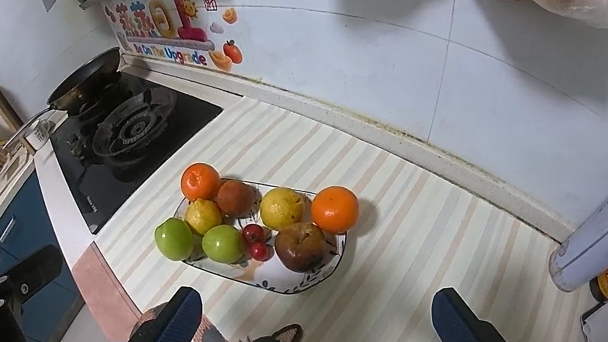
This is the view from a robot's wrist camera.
| the orange fruit at [334, 210] width (centimetres) | 6.1 |
